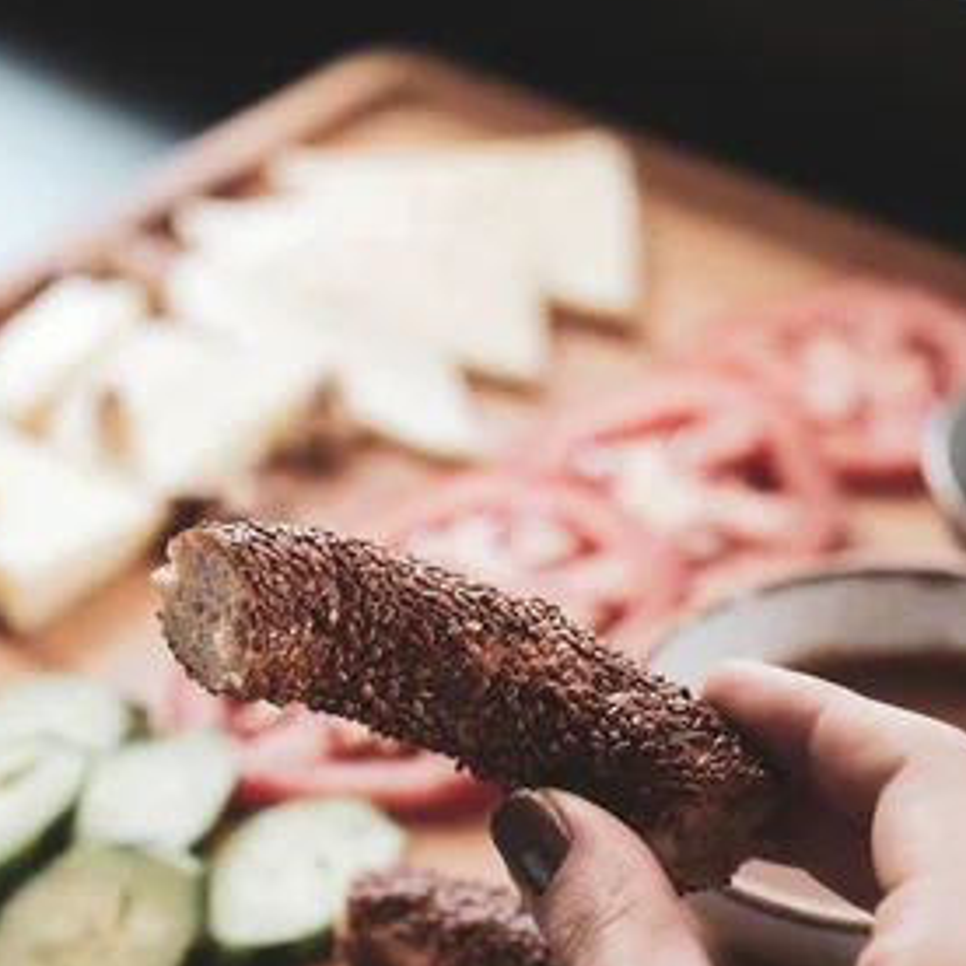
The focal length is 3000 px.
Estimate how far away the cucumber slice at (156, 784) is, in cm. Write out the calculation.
Edges: (81, 794), (233, 793)
Real span ≈ 3.2 cm
Apparent span = sqrt((233 - 81)^2 + (794 - 793)^2) = 152 px
Depth = focal length * real span / apparent span = 3000 * 3.2 / 152 = 63.2 cm
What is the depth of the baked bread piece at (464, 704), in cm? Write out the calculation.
Edges: (164, 560), (772, 813)
Real span ≈ 10.8 cm
Apparent span = sqrt((772 - 164)^2 + (813 - 560)^2) = 659 px
Depth = focal length * real span / apparent span = 3000 * 10.8 / 659 = 49.2 cm
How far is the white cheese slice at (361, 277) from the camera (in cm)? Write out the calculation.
Edges: (179, 220), (546, 359)
Real span ≈ 10.5 cm
Apparent span = sqrt((546 - 179)^2 + (359 - 220)^2) = 392 px
Depth = focal length * real span / apparent span = 3000 * 10.5 / 392 = 80.4 cm
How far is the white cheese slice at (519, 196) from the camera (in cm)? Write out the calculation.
Edges: (281, 190), (640, 192)
Real span ≈ 9.9 cm
Apparent span = sqrt((640 - 281)^2 + (192 - 190)^2) = 359 px
Depth = focal length * real span / apparent span = 3000 * 9.9 / 359 = 82.7 cm
